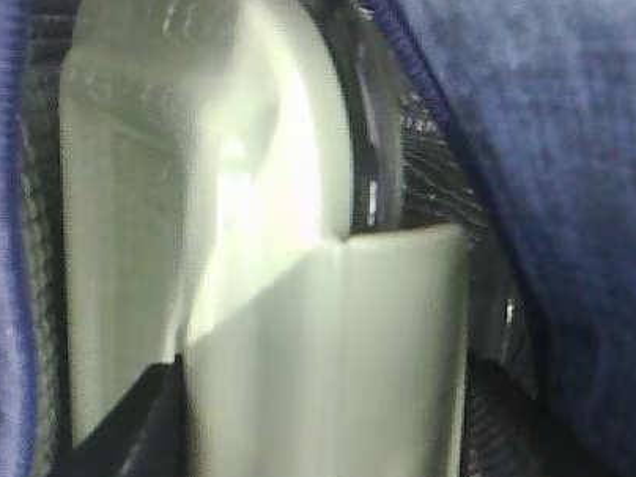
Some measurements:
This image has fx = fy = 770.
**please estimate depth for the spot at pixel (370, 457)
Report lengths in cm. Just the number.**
9.9

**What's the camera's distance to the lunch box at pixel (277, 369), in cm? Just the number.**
9.7

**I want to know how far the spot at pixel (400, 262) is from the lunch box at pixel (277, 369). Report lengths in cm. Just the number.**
2.0

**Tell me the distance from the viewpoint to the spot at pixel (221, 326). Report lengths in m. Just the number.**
0.099

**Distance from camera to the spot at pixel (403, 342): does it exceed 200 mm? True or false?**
false

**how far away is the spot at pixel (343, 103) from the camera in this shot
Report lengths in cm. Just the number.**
9.6

